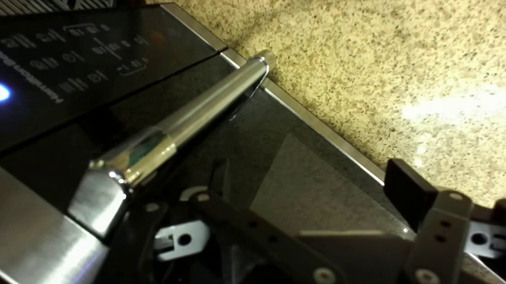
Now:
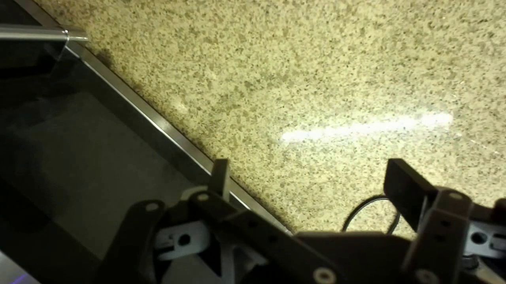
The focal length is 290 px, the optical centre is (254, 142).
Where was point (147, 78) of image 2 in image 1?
[324, 96]
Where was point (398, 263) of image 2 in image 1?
on the gripper
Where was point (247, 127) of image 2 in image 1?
[461, 151]
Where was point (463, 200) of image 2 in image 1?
on the gripper
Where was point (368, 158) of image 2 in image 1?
out of view
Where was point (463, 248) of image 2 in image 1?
on the gripper
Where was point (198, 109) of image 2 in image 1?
[392, 130]
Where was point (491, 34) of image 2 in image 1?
out of view
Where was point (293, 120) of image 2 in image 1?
out of view
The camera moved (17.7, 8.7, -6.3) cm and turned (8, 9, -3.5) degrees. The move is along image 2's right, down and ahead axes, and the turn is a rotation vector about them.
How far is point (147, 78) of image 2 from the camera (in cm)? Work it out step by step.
Match in image 1: (324, 96)
Lens distortion: small
Without the rotation = (324, 96) rotated by (-8, -9, 3.5) degrees = (278, 140)
Disparity in x = 278 - 147 = 131 px
Pixels from centre = 278 - 254 = 24 px
Depth = (focal length * move right - pixels from centre * move ahead) / disparity = (290 * 17.7 - 24 * (-6.3)) / 131 = (5133 - (-151.2)) / 131 = 5284.2 / 131 = 40.3 cm
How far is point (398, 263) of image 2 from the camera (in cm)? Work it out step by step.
Match in image 1: it moves with the camera, so can't triangulate
Depth ≈ 8.4 cm
